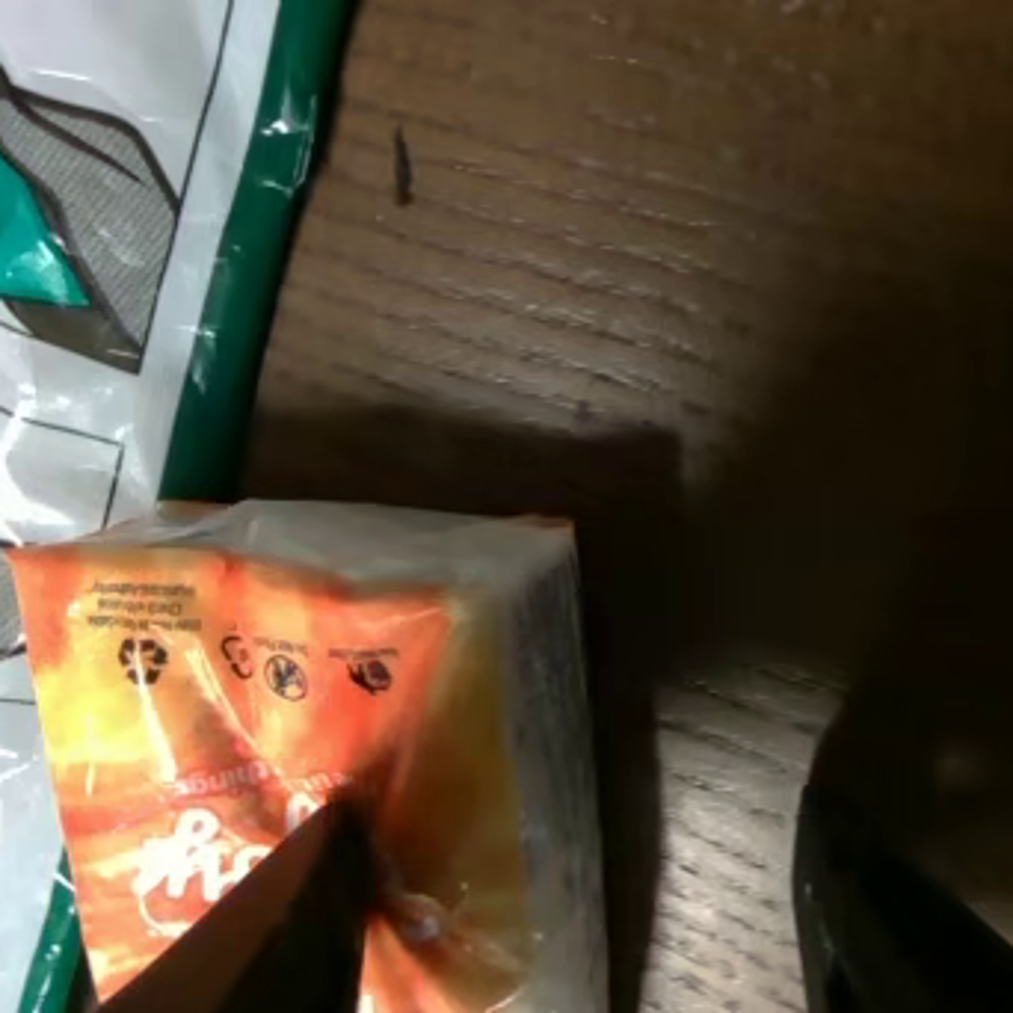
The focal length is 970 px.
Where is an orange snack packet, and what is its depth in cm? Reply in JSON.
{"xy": [291, 650], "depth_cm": 8.0}
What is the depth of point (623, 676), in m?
0.100
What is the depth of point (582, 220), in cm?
9.0
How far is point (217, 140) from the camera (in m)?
0.090
